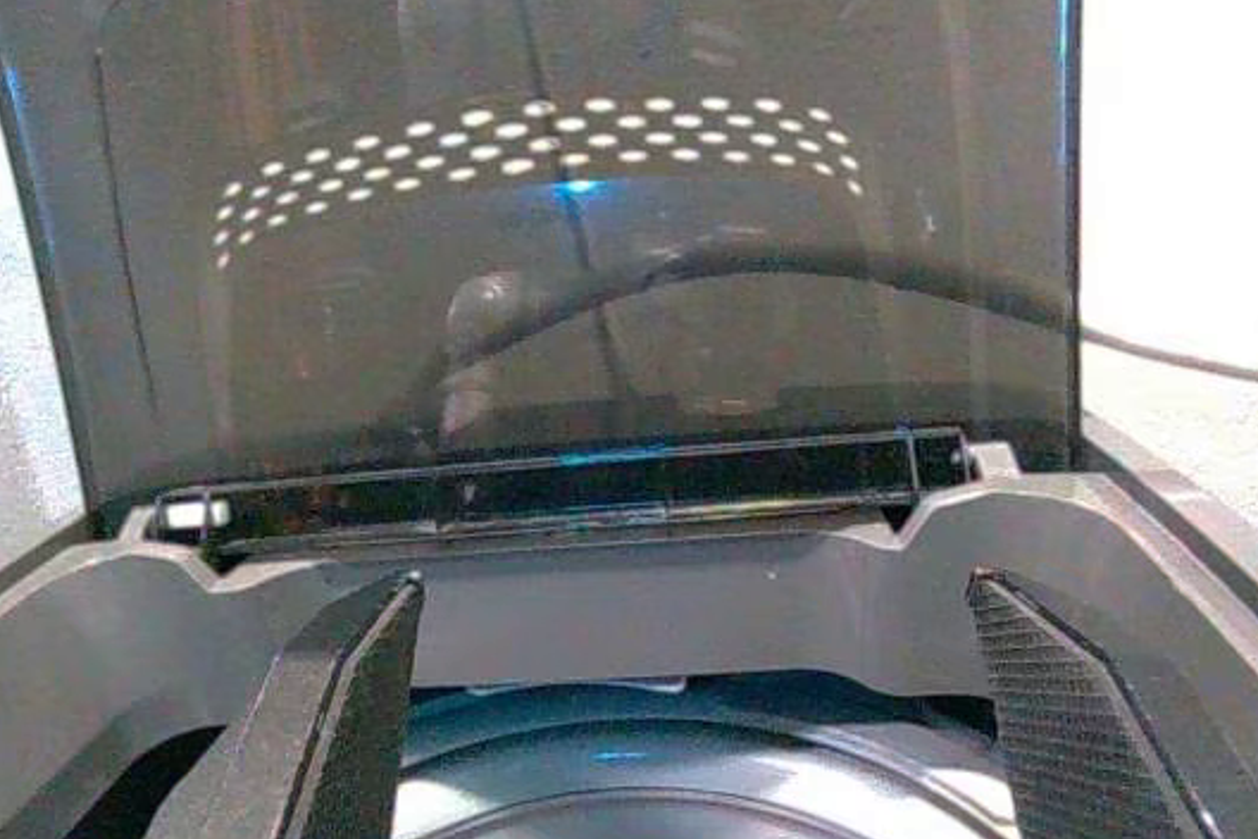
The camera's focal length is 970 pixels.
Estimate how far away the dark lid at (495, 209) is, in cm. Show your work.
Real size: about 40.8 cm
Opposite edges: (32, 209), (1070, 209)
Apparent size = 1070 - 32 = 1038 px
Distance from the camera = focal length * real size / apparent size = 970 * 40.8 / 1038 = 38.1 cm
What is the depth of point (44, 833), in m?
0.354
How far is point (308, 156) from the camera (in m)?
0.389
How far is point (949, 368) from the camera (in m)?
0.387
